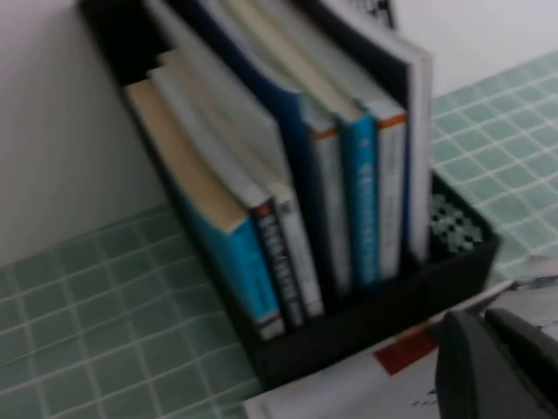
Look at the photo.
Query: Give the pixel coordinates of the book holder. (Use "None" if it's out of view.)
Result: (349, 324)
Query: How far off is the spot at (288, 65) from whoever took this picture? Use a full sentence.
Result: As far as I can tell, the spot at (288, 65) is 38.0 centimeters from the camera.
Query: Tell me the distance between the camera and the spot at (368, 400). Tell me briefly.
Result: The spot at (368, 400) sits 49.5 centimeters from the camera.
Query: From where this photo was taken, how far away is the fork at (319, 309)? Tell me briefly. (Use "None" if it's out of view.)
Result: None
